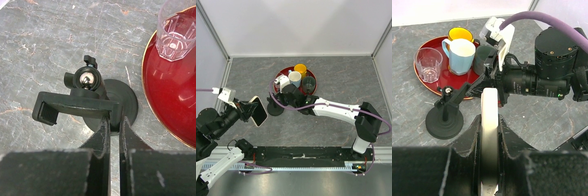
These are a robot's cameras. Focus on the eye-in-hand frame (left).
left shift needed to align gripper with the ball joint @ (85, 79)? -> yes
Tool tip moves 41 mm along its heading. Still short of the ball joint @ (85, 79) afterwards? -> no
